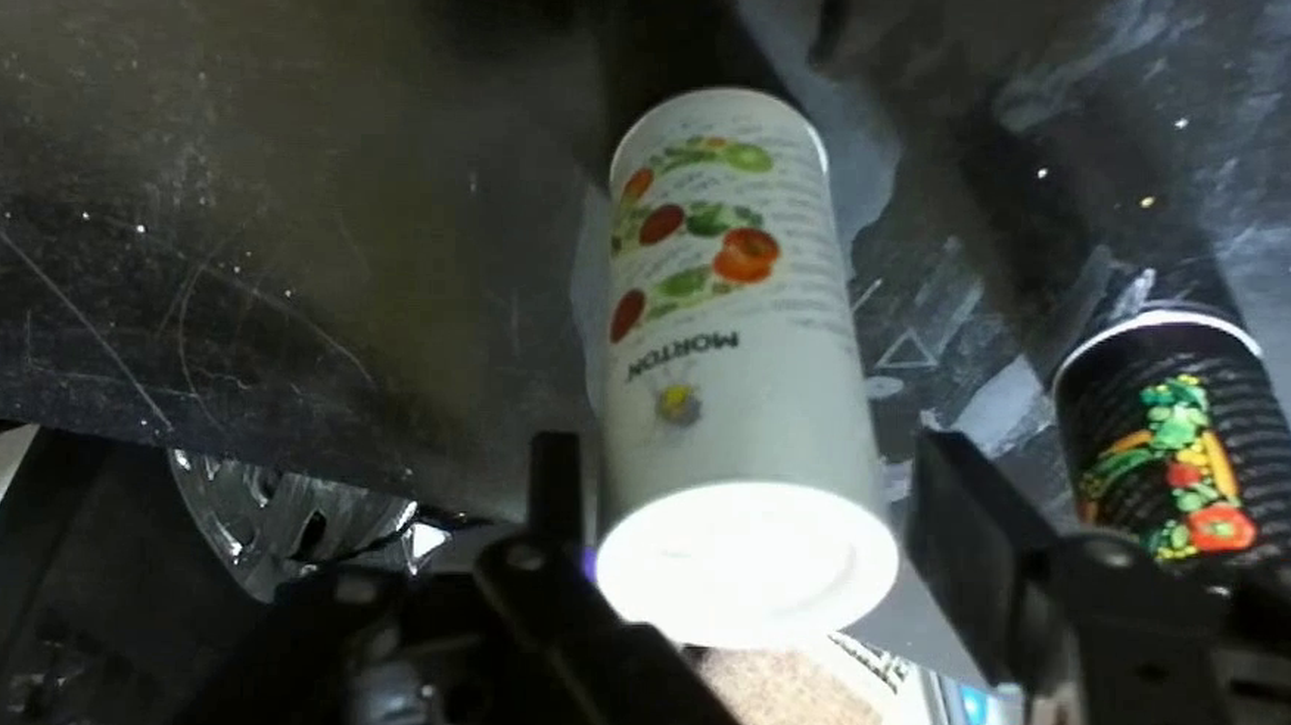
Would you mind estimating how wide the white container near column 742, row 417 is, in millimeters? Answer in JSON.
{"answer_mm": 38}

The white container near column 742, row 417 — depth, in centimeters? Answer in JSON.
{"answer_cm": 14.8}

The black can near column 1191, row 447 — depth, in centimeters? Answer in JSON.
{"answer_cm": 19.7}

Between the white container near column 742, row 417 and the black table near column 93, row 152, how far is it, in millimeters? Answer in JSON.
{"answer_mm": 136}

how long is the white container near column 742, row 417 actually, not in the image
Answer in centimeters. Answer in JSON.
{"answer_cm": 9.5}

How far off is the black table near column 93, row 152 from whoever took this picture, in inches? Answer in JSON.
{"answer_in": 8.1}

